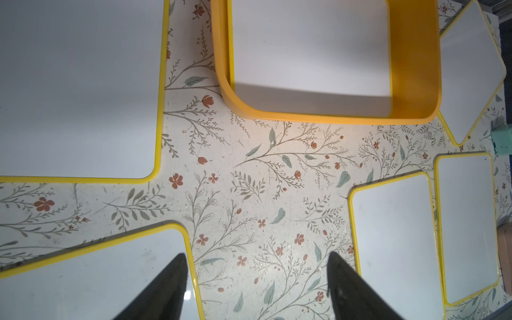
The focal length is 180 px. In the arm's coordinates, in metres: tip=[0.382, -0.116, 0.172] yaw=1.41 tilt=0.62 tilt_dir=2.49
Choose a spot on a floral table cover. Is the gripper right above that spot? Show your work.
Floral table cover: pixel (255, 182)
Going straight down, the gripper lands at: (219, 208)
Error right in the picture ≈ 0.050 m
Error up in the picture ≈ 0.031 m
Picture right, in the arm's axes = (cos(yaw), sin(yaw)) = (cos(1.41), sin(1.41)) = (0.160, 0.987)
Picture up, in the arm's axes = (-sin(yaw), cos(yaw)) = (-0.987, 0.160)
Move = error right * picture right + error up * picture up = 0.050 * (0.160, 0.987) + 0.031 * (-0.987, 0.160) = (-0.023, 0.054) m
Target = tip + move = (0.382, -0.116) + (-0.023, 0.054) = (0.359, -0.062) m
Distance to move = sqrt((-0.023)^2 + 0.054^2) = 0.059 m
Lined up (within 0.02 m)? 0.059 >= 0.02, so no
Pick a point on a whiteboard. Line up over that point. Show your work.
Whiteboard: pixel (392, 215)
Going straight down, the gripper lands at: (219, 208)
Error right in the picture ≈ 0.322 m
Error up in the picture ≈ -0.031 m
Picture right, in the arm's axes = (cos(yaw), sin(yaw)) = (cos(1.41), sin(1.41)) = (0.160, 0.987)
Picture up, in the arm's axes = (-sin(yaw), cos(yaw)) = (-0.987, 0.160)
Move = error right * picture right + error up * picture up = 0.322 * (0.160, 0.987) + (-0.031) * (-0.987, 0.160) = (0.082, 0.313) m
Target = tip + move = (0.382, -0.116) + (0.082, 0.313) = (0.464, 0.197) m
Distance to move = sqrt(0.082^2 + 0.313^2) = 0.324 m
Lined up before the move (within 0.02 m)? 0.324 >= 0.02, so no
